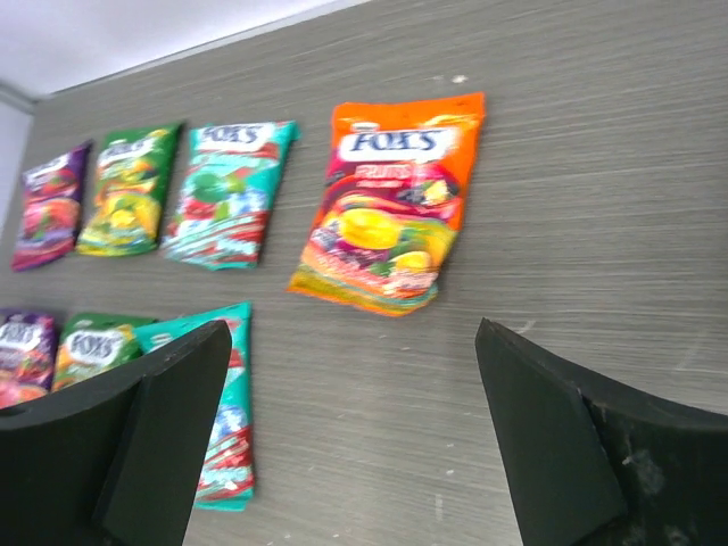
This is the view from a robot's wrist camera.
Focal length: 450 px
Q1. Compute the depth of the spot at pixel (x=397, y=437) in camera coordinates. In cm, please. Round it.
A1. The estimated depth of the spot at pixel (x=397, y=437) from the camera is 33 centimetres.

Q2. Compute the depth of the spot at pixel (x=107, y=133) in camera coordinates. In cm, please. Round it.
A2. The estimated depth of the spot at pixel (x=107, y=133) from the camera is 60 centimetres.

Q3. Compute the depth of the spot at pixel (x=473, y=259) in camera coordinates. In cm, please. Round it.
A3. The estimated depth of the spot at pixel (x=473, y=259) from the camera is 33 centimetres.

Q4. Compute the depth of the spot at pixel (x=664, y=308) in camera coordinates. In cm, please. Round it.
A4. The estimated depth of the spot at pixel (x=664, y=308) from the camera is 27 centimetres.

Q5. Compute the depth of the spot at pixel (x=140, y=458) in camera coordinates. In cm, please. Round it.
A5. The estimated depth of the spot at pixel (x=140, y=458) from the camera is 9 centimetres.

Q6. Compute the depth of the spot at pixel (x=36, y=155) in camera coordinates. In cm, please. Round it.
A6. The estimated depth of the spot at pixel (x=36, y=155) from the camera is 69 centimetres.

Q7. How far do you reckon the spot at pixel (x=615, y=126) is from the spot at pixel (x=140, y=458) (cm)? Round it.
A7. A string stretched from the spot at pixel (x=615, y=126) to the spot at pixel (x=140, y=458) would measure 34 centimetres.

